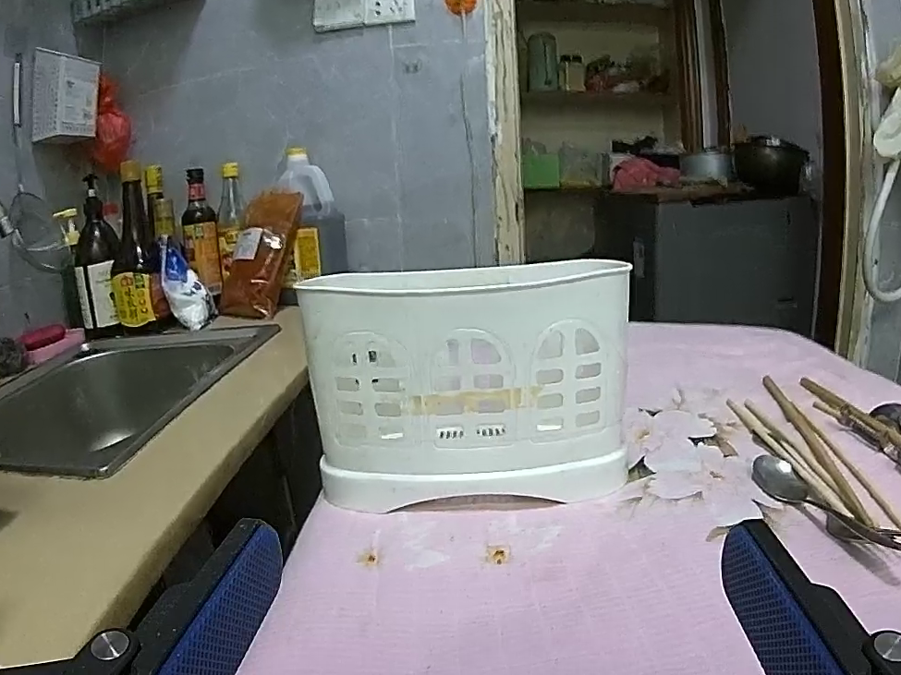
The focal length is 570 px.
(1) Which is closer to the camera if you compare the white utensil basket and the pink tablecloth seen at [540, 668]? Use a full sentence.
Solution: In the depth comparison of the white utensil basket and the pink tablecloth, the closer one is the pink tablecloth.
(2) The steel sink is how far from the camera, in cm? Use a full sentence.
Solution: The depth of the steel sink is 68.6cm.
(3) Is the white utensil basket more than 10cm in width? (yes/no)
Solution: Yes.
